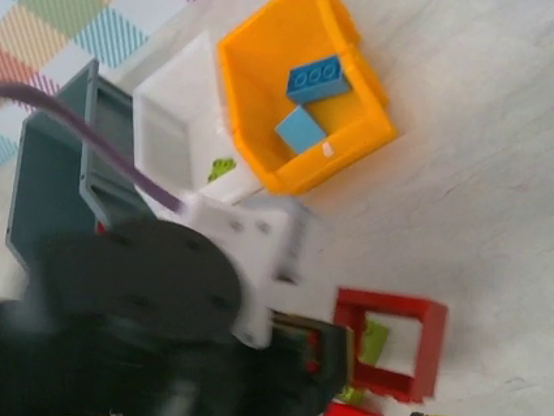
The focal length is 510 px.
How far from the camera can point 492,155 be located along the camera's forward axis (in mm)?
392

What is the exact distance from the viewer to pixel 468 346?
34.7 cm

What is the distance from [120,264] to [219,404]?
0.09m

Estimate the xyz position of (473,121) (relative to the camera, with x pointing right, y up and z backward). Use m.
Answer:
(0.154, 0.067, -0.413)

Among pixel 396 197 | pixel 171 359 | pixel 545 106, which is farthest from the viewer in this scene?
pixel 396 197

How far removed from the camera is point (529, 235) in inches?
13.92

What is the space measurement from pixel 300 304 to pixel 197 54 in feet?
0.96

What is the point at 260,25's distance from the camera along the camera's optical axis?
50.9cm

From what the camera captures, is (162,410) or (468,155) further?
(468,155)

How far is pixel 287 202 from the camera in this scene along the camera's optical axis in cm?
26.6

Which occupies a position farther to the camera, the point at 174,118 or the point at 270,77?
the point at 174,118

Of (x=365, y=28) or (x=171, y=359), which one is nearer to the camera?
(x=171, y=359)

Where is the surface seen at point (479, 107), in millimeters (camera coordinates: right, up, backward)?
(158, 78, -414)

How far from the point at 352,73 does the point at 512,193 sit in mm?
148

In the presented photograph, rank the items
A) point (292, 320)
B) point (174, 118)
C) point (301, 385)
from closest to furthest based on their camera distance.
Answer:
1. point (301, 385)
2. point (292, 320)
3. point (174, 118)

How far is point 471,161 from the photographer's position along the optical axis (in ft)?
1.31

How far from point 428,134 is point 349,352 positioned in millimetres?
218

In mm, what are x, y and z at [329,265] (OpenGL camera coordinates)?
(45, -50, -440)

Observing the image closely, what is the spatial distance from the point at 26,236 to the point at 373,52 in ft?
1.43

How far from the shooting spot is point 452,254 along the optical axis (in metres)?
0.38

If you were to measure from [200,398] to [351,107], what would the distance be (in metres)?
0.36

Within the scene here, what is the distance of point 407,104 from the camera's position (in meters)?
0.46

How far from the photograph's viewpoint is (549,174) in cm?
36.2
